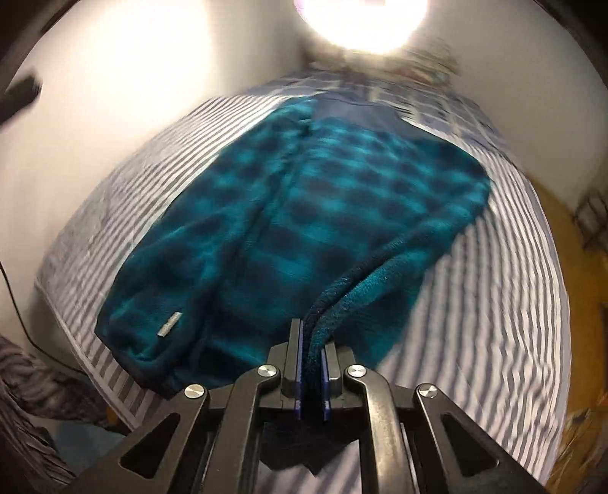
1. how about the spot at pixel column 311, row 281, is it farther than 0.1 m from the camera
yes
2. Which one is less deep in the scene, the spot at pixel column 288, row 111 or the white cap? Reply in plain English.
I can't spot any white cap.
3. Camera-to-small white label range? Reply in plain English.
Looks like 0.18 m.
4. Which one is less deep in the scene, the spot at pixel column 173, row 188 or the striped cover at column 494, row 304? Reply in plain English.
The striped cover at column 494, row 304 sits closer.
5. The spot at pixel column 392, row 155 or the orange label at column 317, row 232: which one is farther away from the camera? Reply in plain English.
This photo doesn't show any orange label.
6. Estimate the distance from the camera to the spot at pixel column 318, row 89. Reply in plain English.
It's about 0.63 m away.
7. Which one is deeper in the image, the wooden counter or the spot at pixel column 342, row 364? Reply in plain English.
The camera can't see the wooden counter from here.
